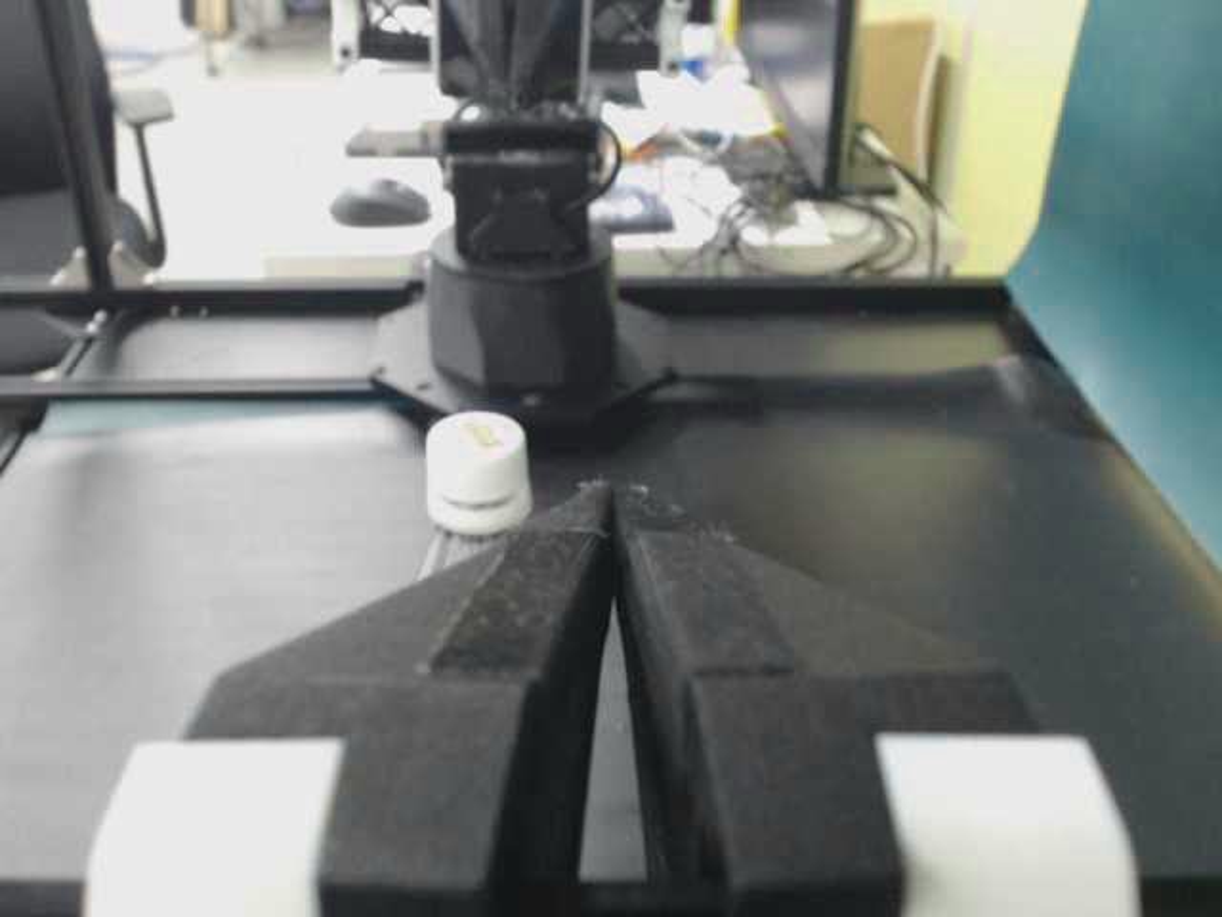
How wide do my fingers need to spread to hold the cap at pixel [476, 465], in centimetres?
3.1 cm
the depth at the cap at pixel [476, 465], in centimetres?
37.4 cm
